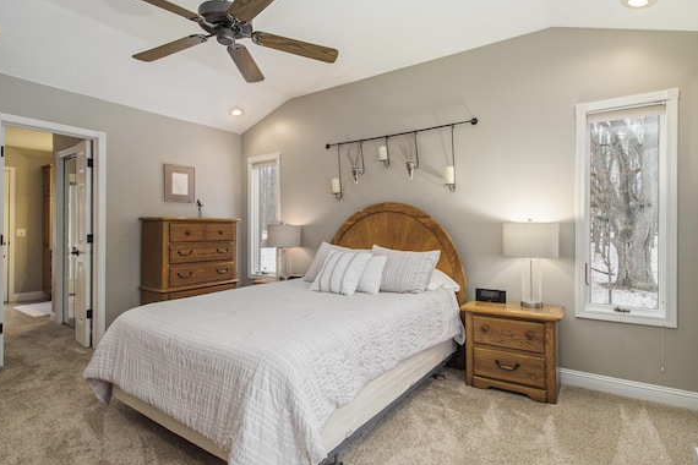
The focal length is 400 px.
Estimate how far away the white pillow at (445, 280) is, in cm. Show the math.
Endpoints: (427, 287), (460, 287)
Real span ≈ 28.8 cm
Span in the image = 460 − 427 = 33 px
Distance from the camera = focal length × real span ÷ span in the image = 400 × 28.8 ÷ 33 = 349.1 cm
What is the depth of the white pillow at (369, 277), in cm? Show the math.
Endpoints: (376, 255), (367, 293)
Real span ≈ 32.5 cm
Span in the image = √((376 − 367)² + (293 − 255)²) = 39 px
Distance from the camera = focal length × real span ÷ span in the image = 400 × 32.5 ÷ 39 = 333.3 cm
